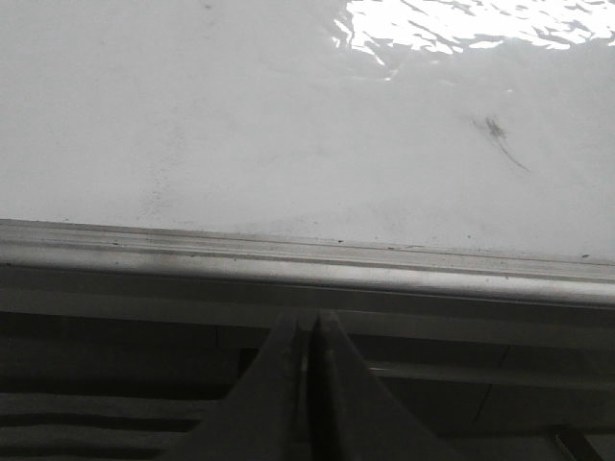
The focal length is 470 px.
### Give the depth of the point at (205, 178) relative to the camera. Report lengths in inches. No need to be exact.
8 inches, roughly.

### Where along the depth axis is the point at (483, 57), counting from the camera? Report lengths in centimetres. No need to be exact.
The point at (483, 57) sits about 22 centimetres away.

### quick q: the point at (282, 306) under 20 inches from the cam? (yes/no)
Yes

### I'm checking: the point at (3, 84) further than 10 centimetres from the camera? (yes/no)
Yes

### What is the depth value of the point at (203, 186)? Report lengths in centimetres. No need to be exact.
Maybe 21 centimetres.

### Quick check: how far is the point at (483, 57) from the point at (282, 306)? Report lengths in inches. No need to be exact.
That's roughly 6 inches.

